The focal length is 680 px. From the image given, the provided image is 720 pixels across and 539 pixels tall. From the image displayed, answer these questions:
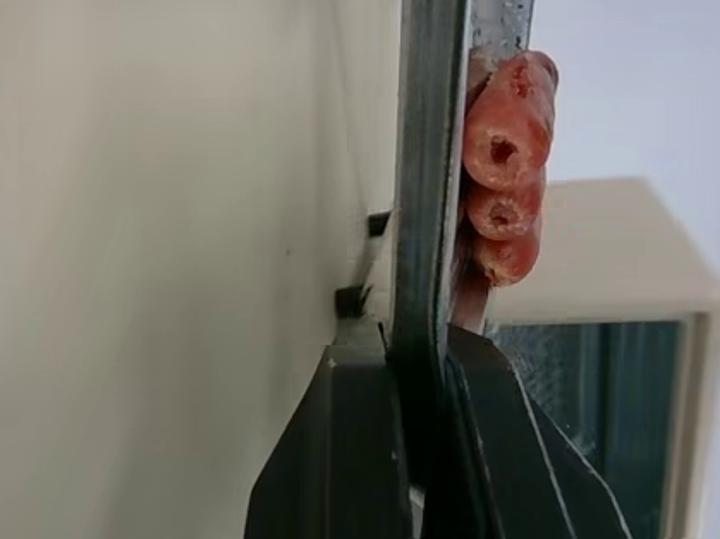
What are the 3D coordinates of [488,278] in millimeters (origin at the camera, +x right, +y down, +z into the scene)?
(19, 1, 103)

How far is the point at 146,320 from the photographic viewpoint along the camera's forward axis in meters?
0.11

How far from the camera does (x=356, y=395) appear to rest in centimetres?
6.8

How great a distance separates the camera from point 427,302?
7.3 cm

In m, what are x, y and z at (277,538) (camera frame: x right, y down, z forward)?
(-0.007, 0.024, 0.060)

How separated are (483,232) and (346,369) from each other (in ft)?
0.11

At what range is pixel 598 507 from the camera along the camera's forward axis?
62 mm

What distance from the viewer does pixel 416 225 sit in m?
0.07

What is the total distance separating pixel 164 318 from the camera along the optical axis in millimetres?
112

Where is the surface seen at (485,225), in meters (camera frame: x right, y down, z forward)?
(0.017, -0.006, 0.093)

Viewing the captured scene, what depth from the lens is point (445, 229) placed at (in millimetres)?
71

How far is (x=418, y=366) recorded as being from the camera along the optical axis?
0.07 metres

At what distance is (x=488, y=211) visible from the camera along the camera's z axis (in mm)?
92
